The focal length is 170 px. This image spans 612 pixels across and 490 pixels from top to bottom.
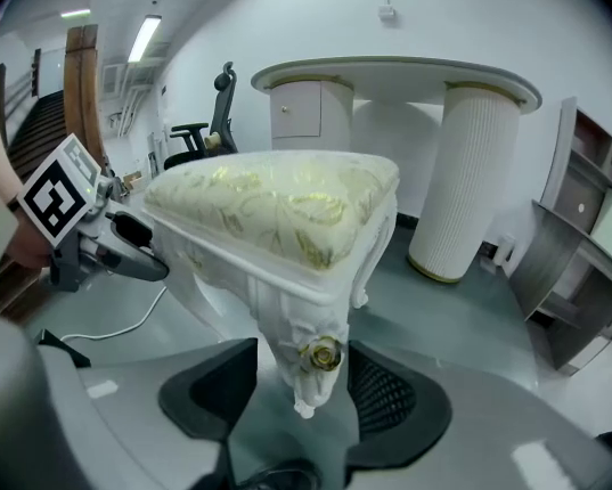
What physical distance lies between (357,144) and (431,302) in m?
0.978

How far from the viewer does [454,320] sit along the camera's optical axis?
1.500 feet

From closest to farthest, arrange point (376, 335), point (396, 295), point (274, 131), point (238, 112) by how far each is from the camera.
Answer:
point (376, 335), point (396, 295), point (274, 131), point (238, 112)

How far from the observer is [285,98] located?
1.938 feet

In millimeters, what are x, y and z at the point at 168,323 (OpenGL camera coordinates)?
(-416, -229, -401)

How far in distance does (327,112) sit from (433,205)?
55.6 cm

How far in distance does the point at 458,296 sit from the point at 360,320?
0.456 metres

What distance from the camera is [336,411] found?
26.2 centimetres

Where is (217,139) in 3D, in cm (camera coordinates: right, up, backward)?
(-69.9, 85.1, -117.3)

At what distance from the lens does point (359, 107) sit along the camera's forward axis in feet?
2.889

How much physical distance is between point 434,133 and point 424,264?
2.375ft

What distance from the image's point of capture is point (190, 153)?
39.38 inches

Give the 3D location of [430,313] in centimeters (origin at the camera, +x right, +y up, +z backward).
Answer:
(43.3, -23.2, -49.4)

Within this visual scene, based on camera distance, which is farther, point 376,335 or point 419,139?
point 419,139

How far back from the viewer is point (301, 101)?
0.584 meters

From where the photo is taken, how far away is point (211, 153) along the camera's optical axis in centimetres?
112.1

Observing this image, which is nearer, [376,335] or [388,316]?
[376,335]

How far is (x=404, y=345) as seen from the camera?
0.408m

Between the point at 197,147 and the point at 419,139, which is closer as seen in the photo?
the point at 419,139

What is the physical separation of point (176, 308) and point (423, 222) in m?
0.978

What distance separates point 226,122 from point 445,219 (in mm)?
1504

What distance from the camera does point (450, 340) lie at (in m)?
0.398

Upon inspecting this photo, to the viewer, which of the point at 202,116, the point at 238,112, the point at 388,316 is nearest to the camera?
the point at 388,316
